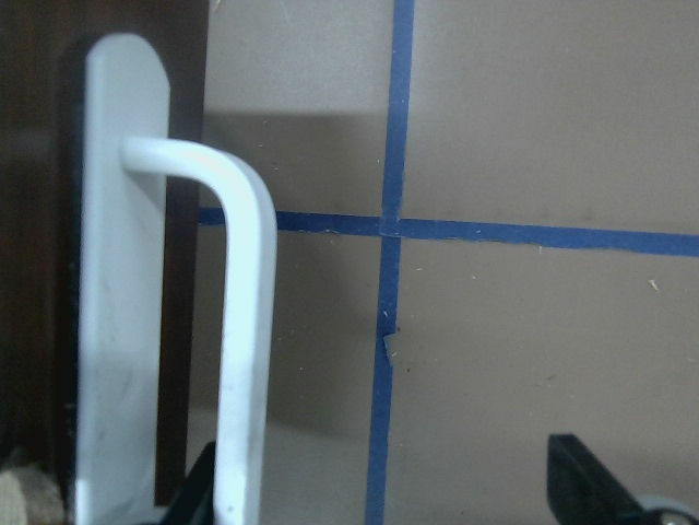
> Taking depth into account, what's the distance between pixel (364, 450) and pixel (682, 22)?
255 mm
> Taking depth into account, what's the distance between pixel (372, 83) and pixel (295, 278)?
107 mm
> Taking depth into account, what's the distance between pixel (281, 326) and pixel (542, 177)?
153 mm
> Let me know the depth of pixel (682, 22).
224 mm
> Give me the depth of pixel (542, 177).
241 mm
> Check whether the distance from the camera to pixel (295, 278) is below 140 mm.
Nope
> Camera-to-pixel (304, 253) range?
266 mm
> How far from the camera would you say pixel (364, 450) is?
269 mm
